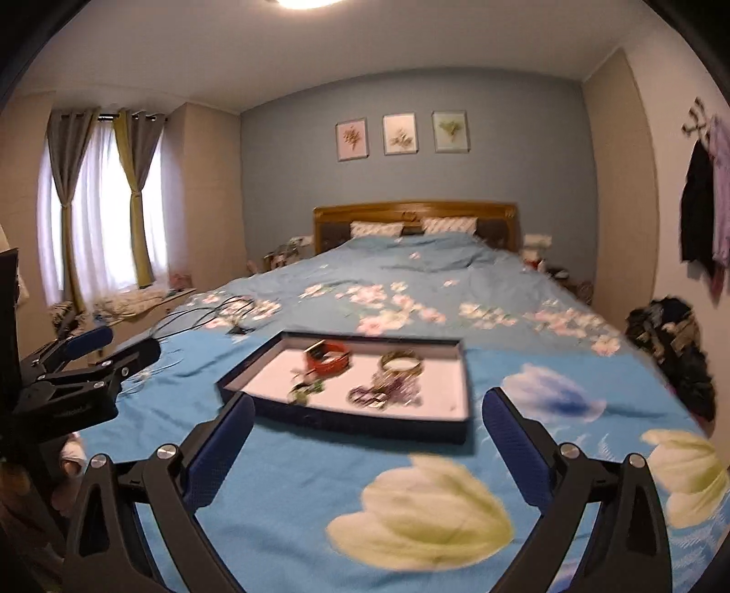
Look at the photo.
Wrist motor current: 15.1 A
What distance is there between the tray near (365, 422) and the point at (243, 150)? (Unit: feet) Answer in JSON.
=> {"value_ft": 11.0}
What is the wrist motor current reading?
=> The wrist motor current is 15.1 A.
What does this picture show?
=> It shows a bedroom seen from a gripper's camera, with a shallow box of colourful jewellery-like items lying on a large bed.
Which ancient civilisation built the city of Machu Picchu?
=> The Inca
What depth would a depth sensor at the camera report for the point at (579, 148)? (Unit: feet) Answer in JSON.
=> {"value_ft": 5.3}
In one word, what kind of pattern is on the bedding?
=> Floral
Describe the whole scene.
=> A large bed with blue floral bedding fills most of a bedroom, and a shallow dark-edged box holding a few bracelet-like items rests on it. Behind the wooden headboard is a grey-blue wall with three framed pictures, with a curtained window to the left and clothes hanging on the right. Black gripper fingers with dark blue pads reach in from the bottom of the view.
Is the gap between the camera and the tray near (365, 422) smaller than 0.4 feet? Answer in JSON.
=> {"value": false}
